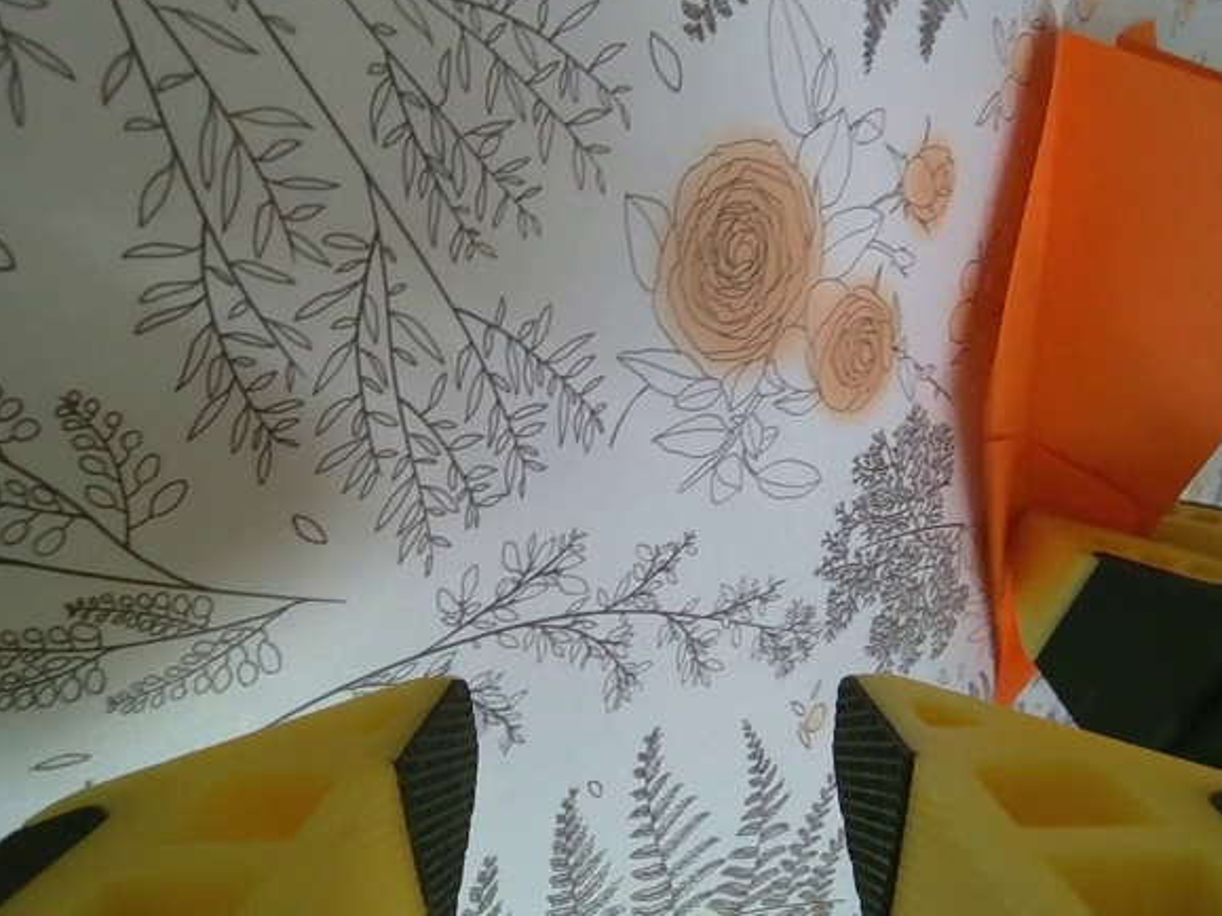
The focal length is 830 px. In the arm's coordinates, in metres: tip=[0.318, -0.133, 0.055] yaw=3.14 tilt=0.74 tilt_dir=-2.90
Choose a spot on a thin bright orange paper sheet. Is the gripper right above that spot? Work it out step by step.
Thin bright orange paper sheet: pixel (1155, 302)
Where the gripper would land: (470, 582)
Error right in the image ≈ 0.177 m
Error up in the image ≈ 0.024 m
Image right, in the arm's axes = (cos(yaw), sin(yaw)) = (cos(3.14), sin(3.14)) = (-1.000, 0.002)
Image up, in the arm's axes = (-sin(yaw), cos(yaw)) = (-0.002, -1.000)
Move = error right × image right + error up × image up = 0.177 × (-1.000, 0.002) + 0.024 × (-0.002, -1.000) = (-0.177, -0.024) m
New position = tip + move = (0.318, -0.133) + (-0.177, -0.024) = (0.141, -0.157) m
Distance to move = √((-0.177)² + (-0.024)²) = 0.179 m
Lined up (within 0.02 m)? 0.179 ≥ 0.02, so no
